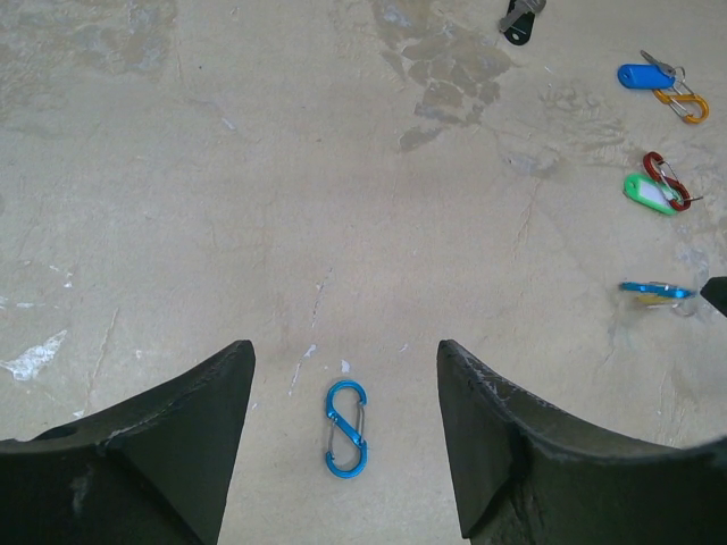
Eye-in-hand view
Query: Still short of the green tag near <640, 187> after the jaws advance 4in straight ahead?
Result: yes
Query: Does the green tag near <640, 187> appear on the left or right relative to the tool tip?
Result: right
